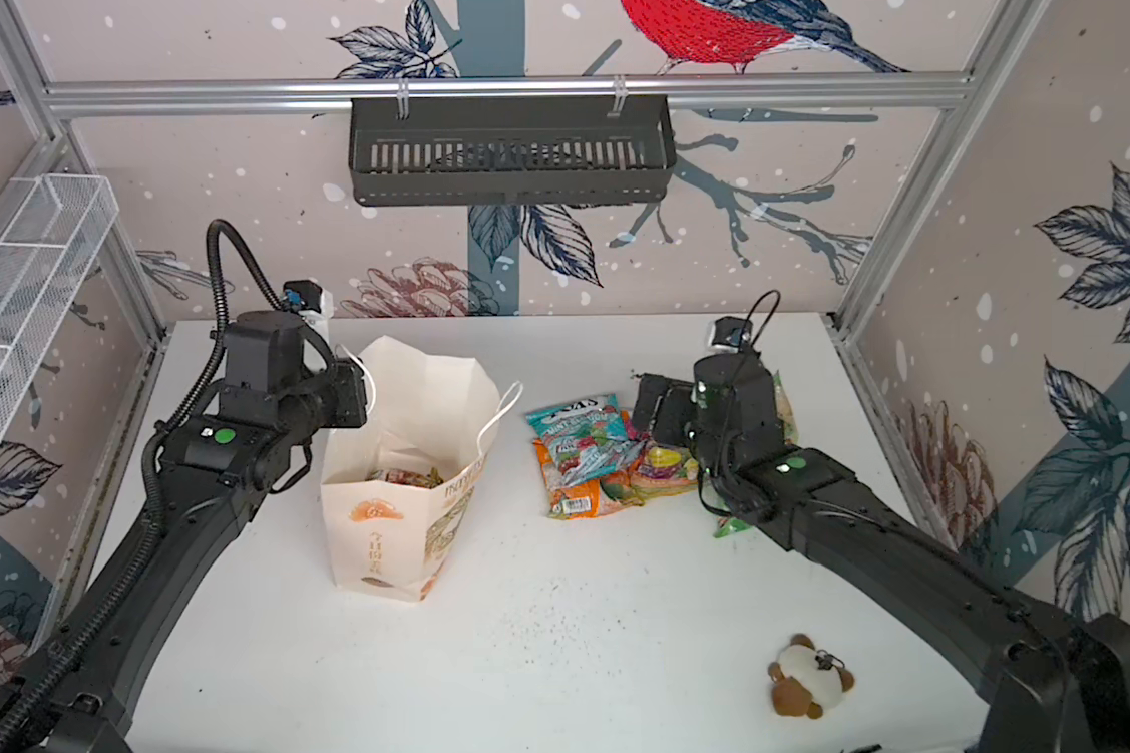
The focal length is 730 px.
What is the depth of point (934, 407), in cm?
103.9
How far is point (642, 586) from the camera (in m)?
0.932
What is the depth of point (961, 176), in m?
1.008
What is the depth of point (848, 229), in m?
1.133
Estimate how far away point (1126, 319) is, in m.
0.723
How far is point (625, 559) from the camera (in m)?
0.959
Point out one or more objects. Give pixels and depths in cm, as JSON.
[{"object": "aluminium horizontal frame bar", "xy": [584, 85], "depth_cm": 94.4}, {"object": "black hanging metal shelf", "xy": [415, 149], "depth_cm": 95.8}]
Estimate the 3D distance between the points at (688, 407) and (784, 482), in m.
0.174
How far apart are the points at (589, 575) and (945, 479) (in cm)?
53.4
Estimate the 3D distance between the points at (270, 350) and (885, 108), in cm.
88.1
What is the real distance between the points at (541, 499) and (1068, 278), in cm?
65.0
